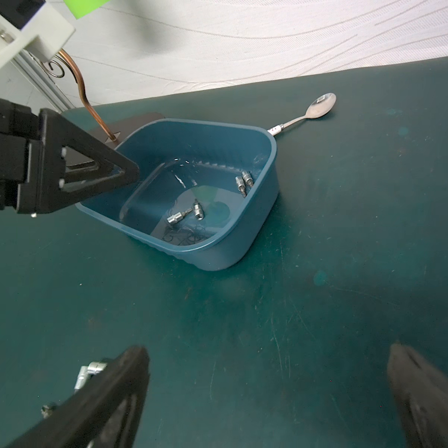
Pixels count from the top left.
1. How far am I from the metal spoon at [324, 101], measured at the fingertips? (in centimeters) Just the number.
39.2
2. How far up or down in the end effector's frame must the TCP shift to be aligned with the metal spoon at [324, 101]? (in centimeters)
up: 6.7
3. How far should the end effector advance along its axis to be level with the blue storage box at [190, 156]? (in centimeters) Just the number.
32.5
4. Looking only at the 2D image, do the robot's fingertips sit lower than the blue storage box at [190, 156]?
yes
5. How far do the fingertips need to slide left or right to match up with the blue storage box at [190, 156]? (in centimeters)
left: 11.1
